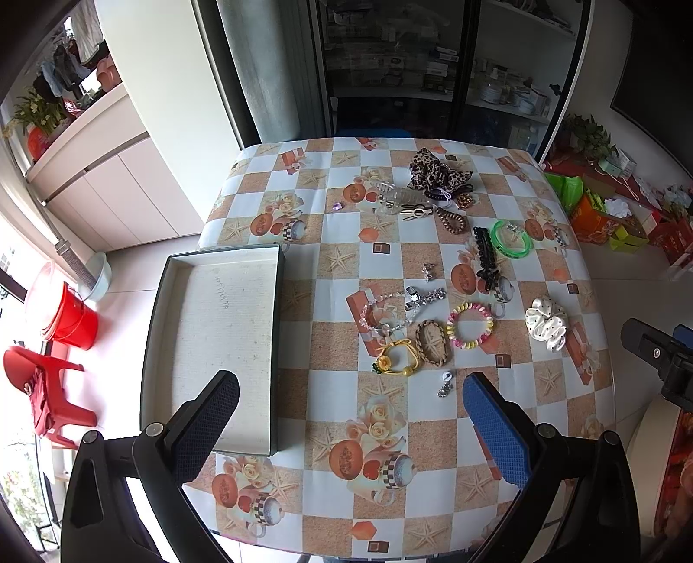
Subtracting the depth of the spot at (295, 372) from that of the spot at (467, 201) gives 10.6 cm.
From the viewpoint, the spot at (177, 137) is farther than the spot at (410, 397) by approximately 20.1 cm.
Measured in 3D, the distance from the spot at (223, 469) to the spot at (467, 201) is 59.0 cm.
